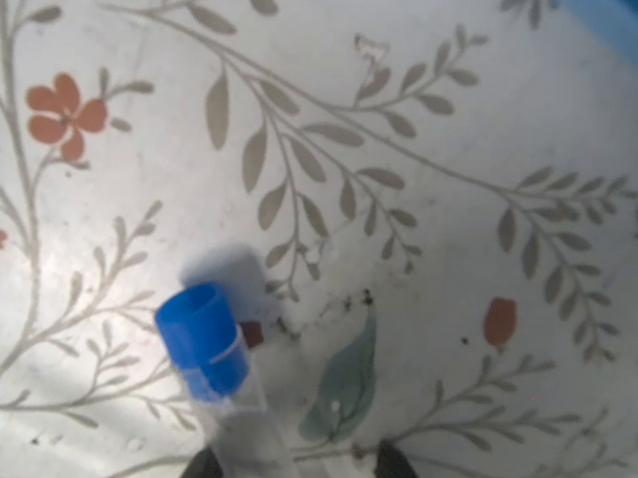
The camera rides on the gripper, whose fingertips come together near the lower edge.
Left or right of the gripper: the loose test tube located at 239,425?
My answer: left.
